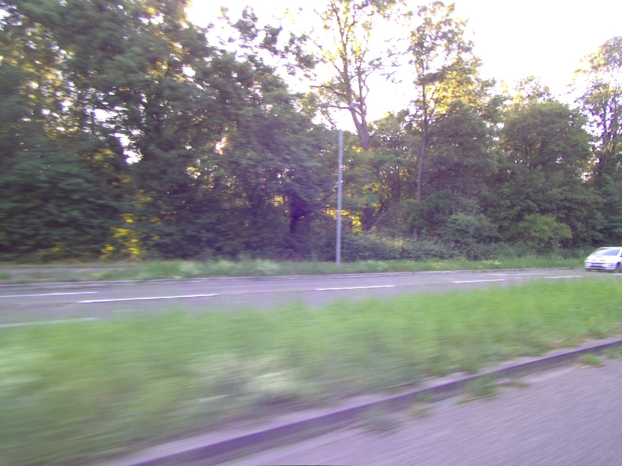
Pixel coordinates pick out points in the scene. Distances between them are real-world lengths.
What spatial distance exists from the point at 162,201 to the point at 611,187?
148ft

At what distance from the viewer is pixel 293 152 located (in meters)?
17.2

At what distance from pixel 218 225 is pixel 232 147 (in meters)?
3.82

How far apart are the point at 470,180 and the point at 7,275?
31582 mm

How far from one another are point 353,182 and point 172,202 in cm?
921

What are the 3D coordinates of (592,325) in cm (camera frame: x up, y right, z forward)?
(-136, 430, 588)

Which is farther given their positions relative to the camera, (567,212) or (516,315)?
(567,212)

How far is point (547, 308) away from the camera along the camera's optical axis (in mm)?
6062

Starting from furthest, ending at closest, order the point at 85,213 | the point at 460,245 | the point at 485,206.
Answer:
the point at 485,206 > the point at 460,245 > the point at 85,213

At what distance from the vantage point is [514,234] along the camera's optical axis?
3461 centimetres

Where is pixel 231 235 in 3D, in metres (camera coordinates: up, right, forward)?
(-0.12, -4.12, 19.65)

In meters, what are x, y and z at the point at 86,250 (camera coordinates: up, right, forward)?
(-0.82, -10.91, 18.53)

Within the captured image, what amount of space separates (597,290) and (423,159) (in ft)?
79.1

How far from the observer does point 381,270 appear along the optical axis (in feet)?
57.7

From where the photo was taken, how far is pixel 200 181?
17.5 meters

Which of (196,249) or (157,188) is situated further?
(196,249)

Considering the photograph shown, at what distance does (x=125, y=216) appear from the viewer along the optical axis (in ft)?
55.8

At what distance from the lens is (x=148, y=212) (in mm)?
17073

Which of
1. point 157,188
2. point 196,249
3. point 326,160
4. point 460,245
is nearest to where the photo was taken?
point 157,188

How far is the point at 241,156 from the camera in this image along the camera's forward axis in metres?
16.4

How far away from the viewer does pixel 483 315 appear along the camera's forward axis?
5.25 meters

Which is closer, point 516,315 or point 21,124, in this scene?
point 516,315

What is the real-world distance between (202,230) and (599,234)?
41.1m
